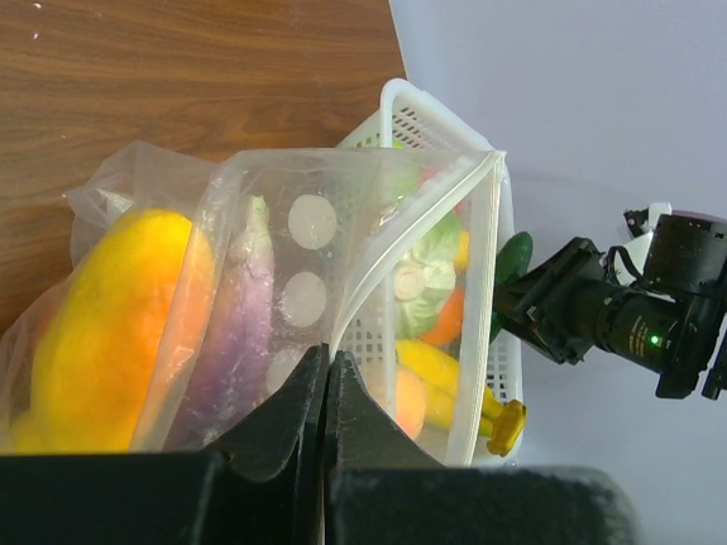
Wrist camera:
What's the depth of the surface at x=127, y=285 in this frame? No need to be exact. 208mm
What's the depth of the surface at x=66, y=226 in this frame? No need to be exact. 298mm
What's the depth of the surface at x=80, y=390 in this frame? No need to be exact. 203mm
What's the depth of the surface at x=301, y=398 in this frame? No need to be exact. 101mm
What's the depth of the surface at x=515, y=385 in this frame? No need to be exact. 558mm
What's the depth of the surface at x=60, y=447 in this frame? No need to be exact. 207mm
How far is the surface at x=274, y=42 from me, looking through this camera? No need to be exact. 457mm
